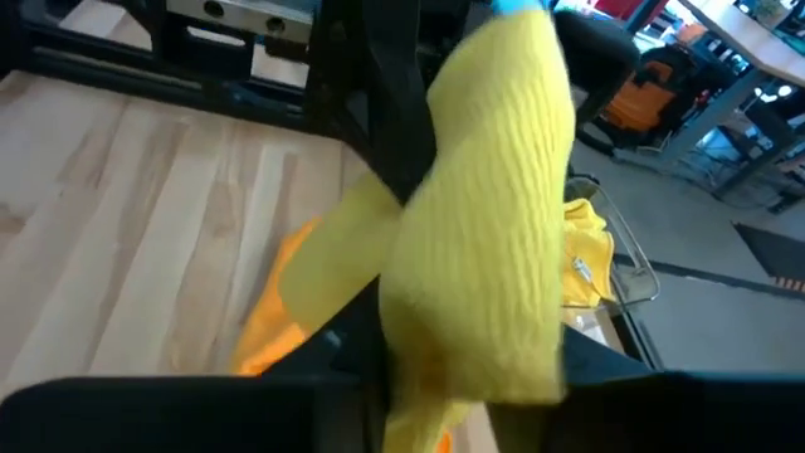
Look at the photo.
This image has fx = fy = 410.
The arm's lateral step to align the jaws with the bunched towel at <489, 227> is 0.5 cm right.
The camera is separated from the bunched towel at <489, 227> by 7.2 cm.
In the wrist view, the vertical jog that puts the tool tip in line with the bunched towel at <489, 227> is 3.0 cm up.
